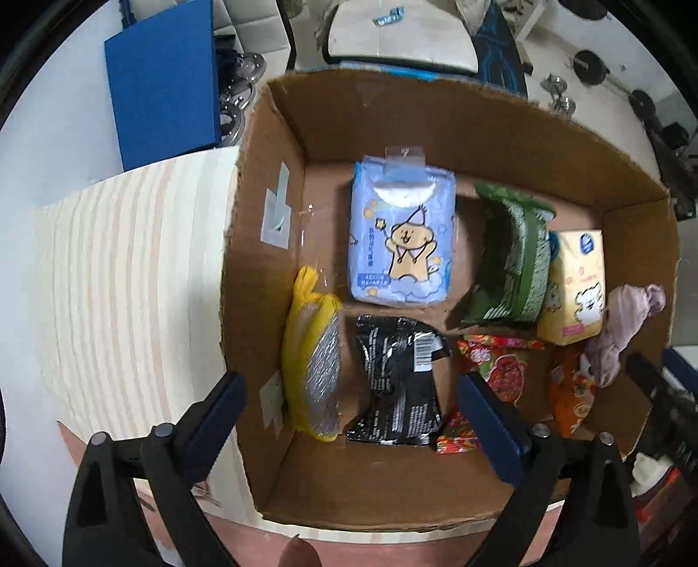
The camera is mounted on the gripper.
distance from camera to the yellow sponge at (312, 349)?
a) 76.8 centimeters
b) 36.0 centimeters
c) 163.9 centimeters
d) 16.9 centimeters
d) 16.9 centimeters
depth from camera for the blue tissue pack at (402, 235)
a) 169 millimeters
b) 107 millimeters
a) 169 millimeters
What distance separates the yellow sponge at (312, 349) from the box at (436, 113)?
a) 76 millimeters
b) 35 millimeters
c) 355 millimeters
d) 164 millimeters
d) 164 millimeters
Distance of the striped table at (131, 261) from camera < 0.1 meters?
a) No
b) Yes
a) No
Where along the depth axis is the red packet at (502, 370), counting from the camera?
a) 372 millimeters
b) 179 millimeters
b) 179 millimeters
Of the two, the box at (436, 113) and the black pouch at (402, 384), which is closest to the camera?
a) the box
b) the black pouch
a) the box
